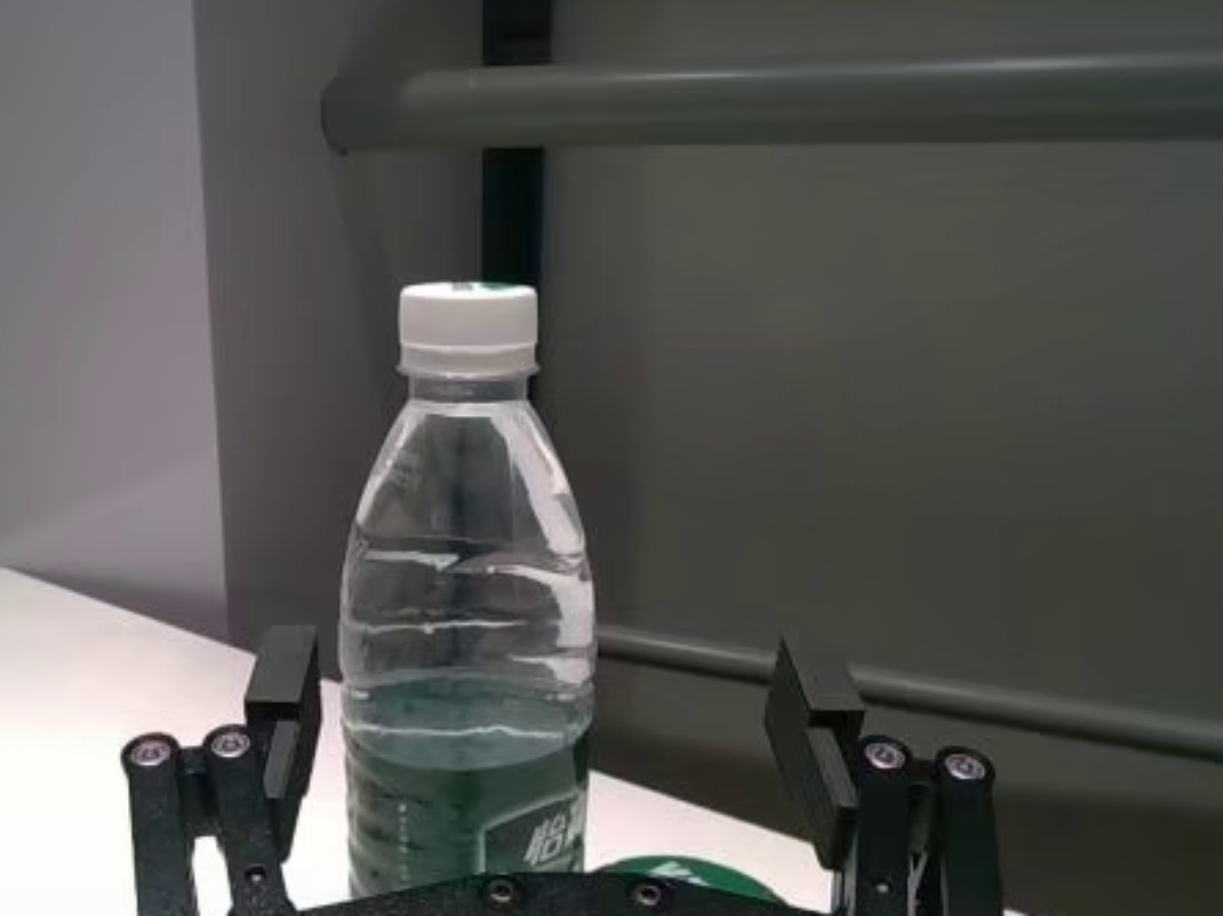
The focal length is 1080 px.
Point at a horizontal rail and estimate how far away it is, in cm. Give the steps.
Location: (826, 102)
Edges: (834, 67), (836, 143)
Size in the image = √((836 - 834)² + (143 - 67)²) = 76 px
Actual size ≈ 4.0 cm
Depth = focal length · actual size / size in the image = 1080 · 4.0 / 76 = 56.8 cm
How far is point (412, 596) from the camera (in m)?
0.24
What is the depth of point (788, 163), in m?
0.81
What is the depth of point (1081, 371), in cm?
75.7
